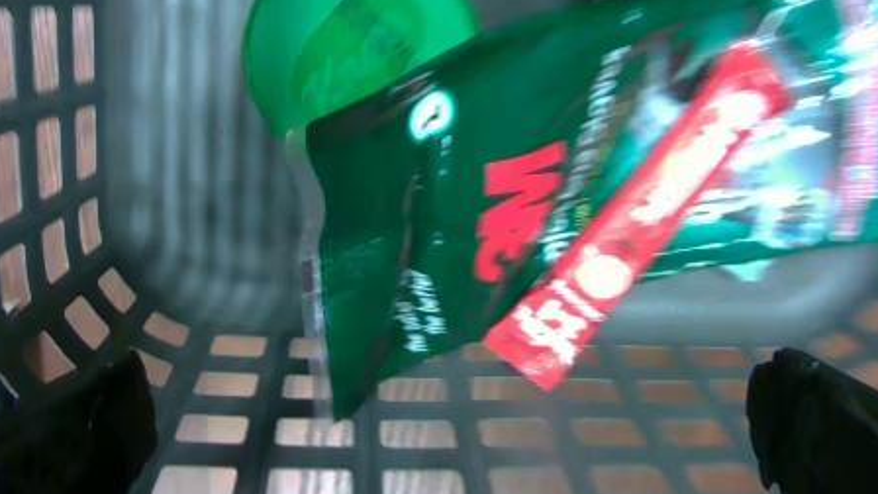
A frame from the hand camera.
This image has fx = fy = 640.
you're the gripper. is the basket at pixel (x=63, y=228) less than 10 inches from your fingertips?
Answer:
Yes
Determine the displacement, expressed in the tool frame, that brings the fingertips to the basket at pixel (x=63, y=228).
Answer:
Left by 5.4 inches; down by 1.8 inches; forward by 4.6 inches
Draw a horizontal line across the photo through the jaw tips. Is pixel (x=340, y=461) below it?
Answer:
Yes
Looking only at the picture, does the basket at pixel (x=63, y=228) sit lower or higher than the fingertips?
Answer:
Higher
